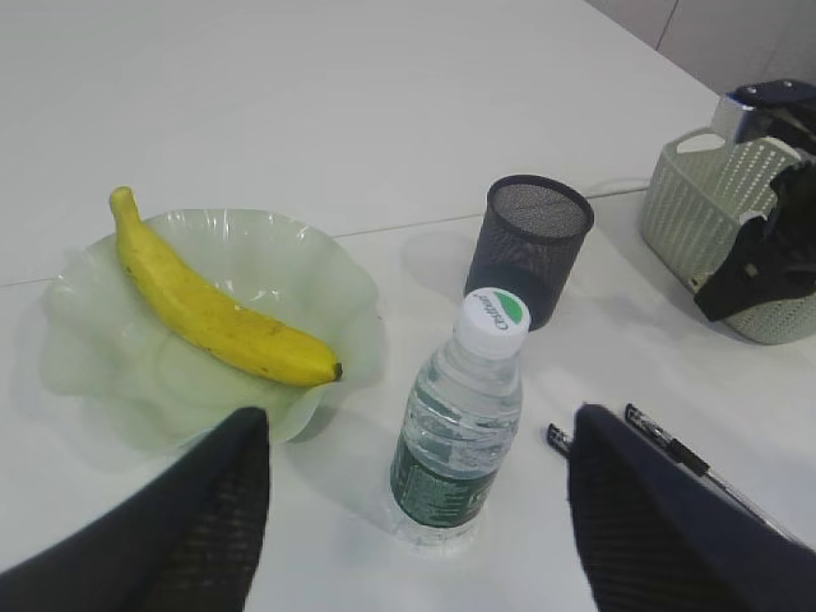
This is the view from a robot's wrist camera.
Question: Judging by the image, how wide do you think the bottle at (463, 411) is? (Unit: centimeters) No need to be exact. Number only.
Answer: 6

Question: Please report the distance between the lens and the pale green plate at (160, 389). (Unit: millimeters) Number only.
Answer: 429

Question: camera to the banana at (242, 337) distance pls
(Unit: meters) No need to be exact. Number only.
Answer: 0.43

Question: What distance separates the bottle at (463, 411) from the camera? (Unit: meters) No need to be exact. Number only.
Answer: 0.30

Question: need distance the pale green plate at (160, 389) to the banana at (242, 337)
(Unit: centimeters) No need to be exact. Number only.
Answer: 7

